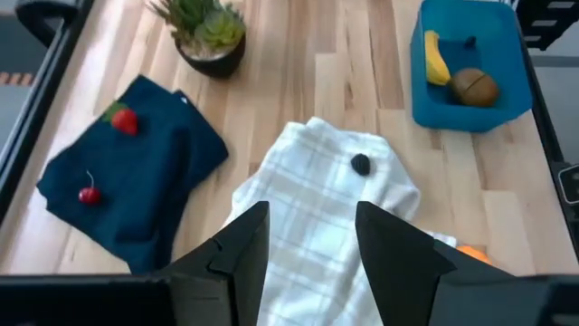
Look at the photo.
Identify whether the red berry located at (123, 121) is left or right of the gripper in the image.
I'd say left.
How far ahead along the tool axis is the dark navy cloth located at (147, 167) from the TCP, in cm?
Roughly 25.4 cm ahead of the tips.
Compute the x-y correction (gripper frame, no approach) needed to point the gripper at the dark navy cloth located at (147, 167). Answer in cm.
The sideways and vertical offset from the gripper's axis to the dark navy cloth located at (147, 167) is 19.5 cm to the left and 7.5 cm down.
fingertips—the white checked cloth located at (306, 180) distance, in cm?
Roughly 25.9 cm.
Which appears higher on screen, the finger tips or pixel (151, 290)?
The finger tips are higher in the image.
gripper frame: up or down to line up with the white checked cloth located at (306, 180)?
In gripper coordinates, pointing straight at the white checked cloth located at (306, 180) requires the gripper to move down.
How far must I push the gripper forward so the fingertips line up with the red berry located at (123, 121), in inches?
Around 11.8 in forward.
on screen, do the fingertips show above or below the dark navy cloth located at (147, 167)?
In the image, the fingertips are below the dark navy cloth located at (147, 167).
